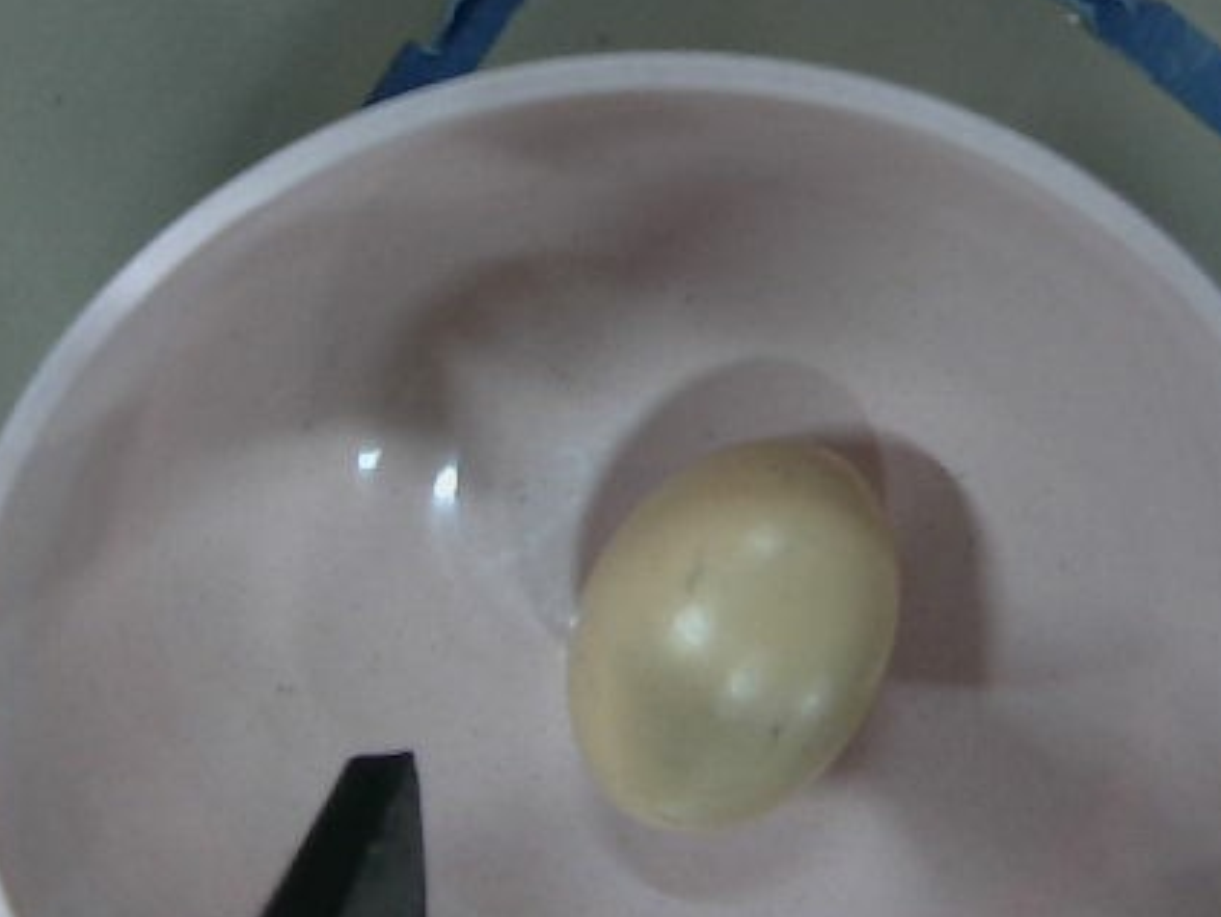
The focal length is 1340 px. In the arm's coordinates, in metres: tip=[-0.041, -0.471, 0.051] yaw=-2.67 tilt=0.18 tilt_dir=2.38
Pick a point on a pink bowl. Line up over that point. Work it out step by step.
Pink bowl: at (299, 493)
Where the gripper would land: (804, 710)
Offset right in the image ≈ -0.068 m
Offset up in the image ≈ 0.023 m
Image right, in the arm's axes = (cos(yaw), sin(yaw)) = (cos(-2.67), sin(-2.67)) = (-0.891, -0.454)
Image up, in the arm's axes = (-sin(yaw), cos(yaw)) = (0.454, -0.891)
Move = offset right × image right + offset up × image up = -0.068 × (-0.891, -0.454) + 0.023 × (0.454, -0.891) = (0.071, 0.010) m
New position = tip + move = (-0.041, -0.471) + (0.071, 0.010) = (0.030, -0.461) m
Length of the move = √(0.071² + 0.010²) = 0.072 m
Lined up to begin with (within 0.02 m)? 0.072 ≥ 0.02, so no
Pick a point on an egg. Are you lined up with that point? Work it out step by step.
Egg: at (730, 643)
Where the gripper would land: (804, 710)
Offset right in the image ≈ -0.010 m
Offset up in the image ≈ 0.009 m
Image right, in the arm's axes = (cos(yaw), sin(yaw)) = (cos(-2.67), sin(-2.67)) = (-0.891, -0.454)
Image up, in the arm's axes = (-sin(yaw), cos(yaw)) = (0.454, -0.891)
Move = offset right × image right + offset up × image up = -0.010 × (-0.891, -0.454) + 0.009 × (0.454, -0.891) = (0.013, -0.003) m
New position = tip + move = (-0.041, -0.471) + (0.013, -0.003) = (-0.028, -0.474) m
Length of the move = √(0.013² + (-0.003)²) = 0.013 m
Lined up (within 0.02 m)? 0.013 < 0.02, so yes
